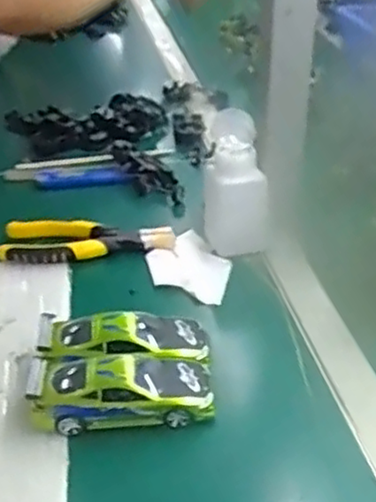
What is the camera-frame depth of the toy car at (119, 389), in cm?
50.3
